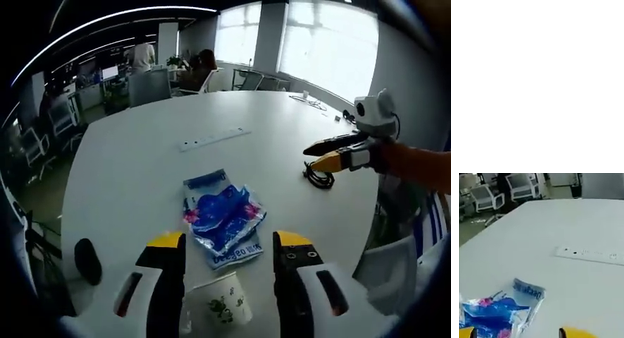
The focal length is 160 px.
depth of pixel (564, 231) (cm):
56.8
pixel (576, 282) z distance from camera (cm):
34.8
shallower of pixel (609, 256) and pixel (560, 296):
pixel (560, 296)
